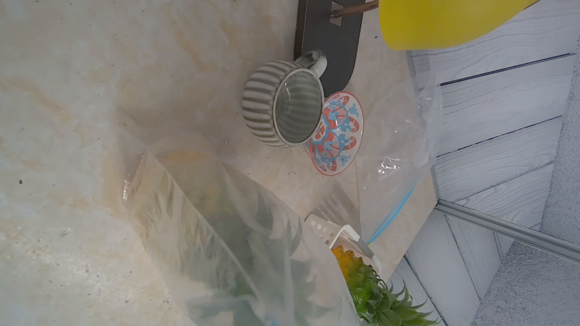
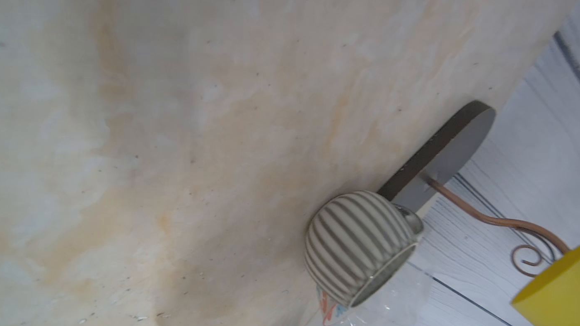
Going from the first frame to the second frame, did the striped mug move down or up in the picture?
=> down
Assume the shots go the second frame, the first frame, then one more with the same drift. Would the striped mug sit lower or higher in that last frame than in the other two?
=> higher
